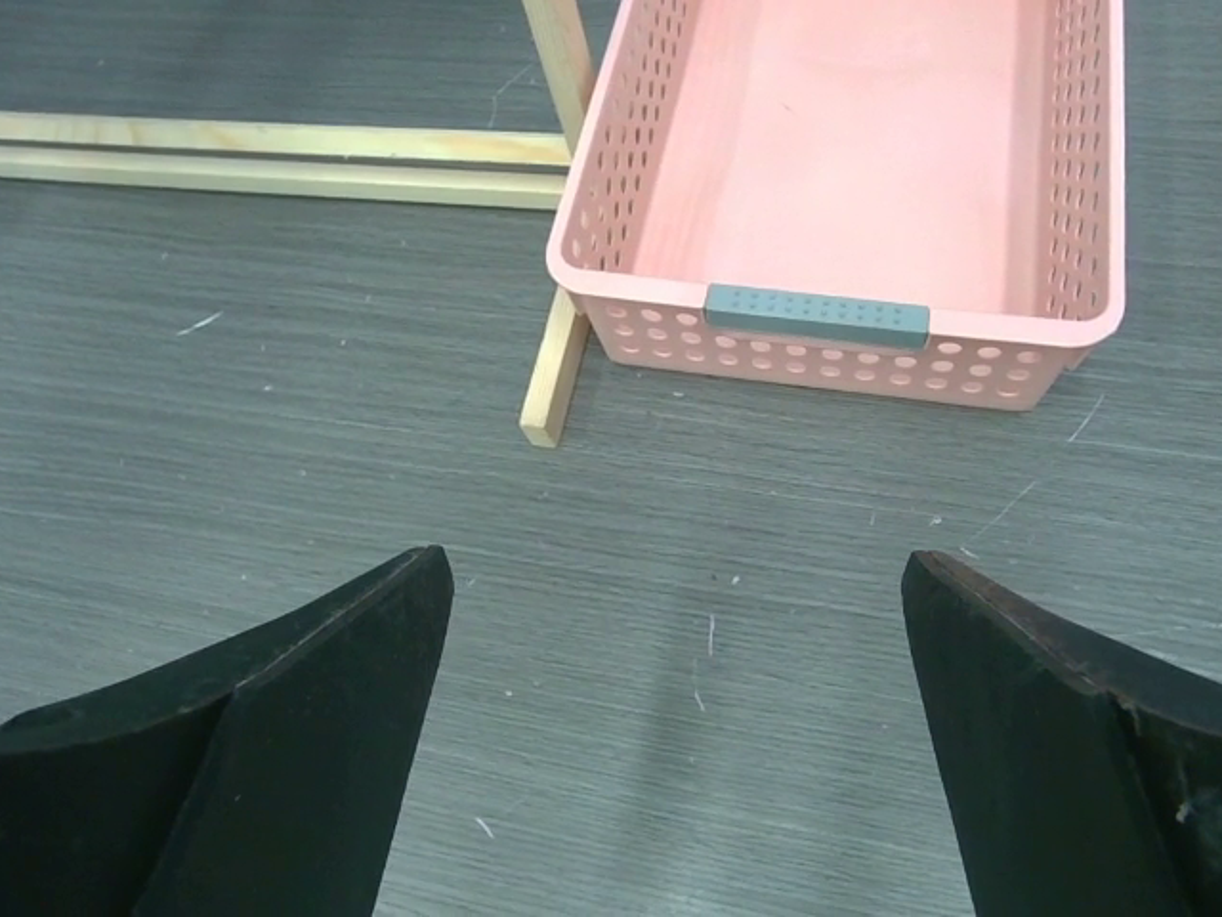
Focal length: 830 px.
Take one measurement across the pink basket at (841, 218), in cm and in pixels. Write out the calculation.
Actual size ≈ 20.9 cm
Opposite edges: (562, 204), (1121, 204)
Size in the image = 1121 − 562 = 559 px
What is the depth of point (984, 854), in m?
0.111
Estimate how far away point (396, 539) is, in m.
0.367
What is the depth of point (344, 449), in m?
0.388
